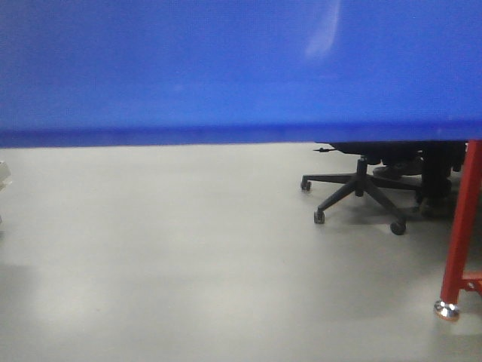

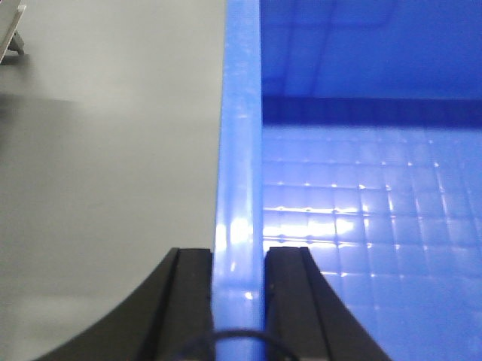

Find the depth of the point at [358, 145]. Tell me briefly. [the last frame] Approximately 0.315 meters.
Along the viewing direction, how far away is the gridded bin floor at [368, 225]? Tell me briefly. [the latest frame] It's 0.284 meters away.
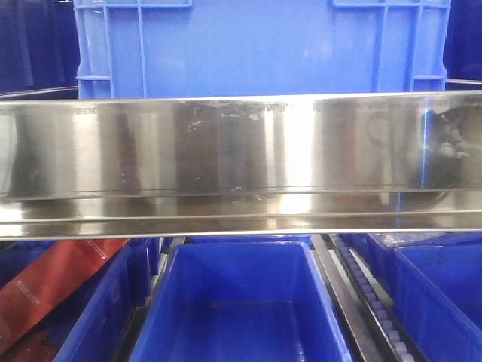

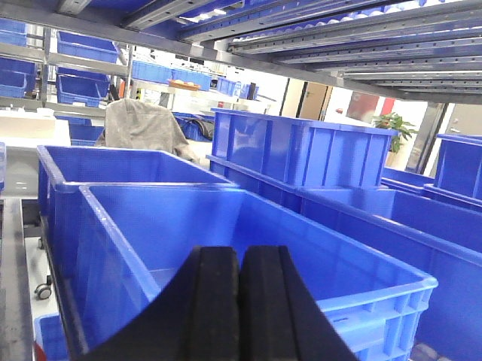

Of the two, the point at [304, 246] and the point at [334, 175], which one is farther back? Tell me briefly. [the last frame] The point at [334, 175] is the farther one.
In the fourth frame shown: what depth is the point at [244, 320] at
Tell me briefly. It's 0.086 meters away.
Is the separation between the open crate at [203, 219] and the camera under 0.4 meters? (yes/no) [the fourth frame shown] no
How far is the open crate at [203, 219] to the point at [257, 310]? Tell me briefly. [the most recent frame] Estimated: 0.619 meters.
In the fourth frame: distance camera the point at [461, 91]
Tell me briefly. It's about 1.198 meters away.
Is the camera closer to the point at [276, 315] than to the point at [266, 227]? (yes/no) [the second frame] yes
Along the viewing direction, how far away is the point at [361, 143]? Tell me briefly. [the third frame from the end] Roughly 0.315 meters from the viewpoint.
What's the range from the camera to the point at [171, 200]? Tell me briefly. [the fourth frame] Roughly 0.659 meters.
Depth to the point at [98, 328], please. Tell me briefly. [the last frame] Somewhere near 0.433 meters.
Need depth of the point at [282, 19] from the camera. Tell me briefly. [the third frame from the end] The camera is 0.299 meters from the point at [282, 19].
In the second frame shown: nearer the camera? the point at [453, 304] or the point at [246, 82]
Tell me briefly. The point at [246, 82] is closer.
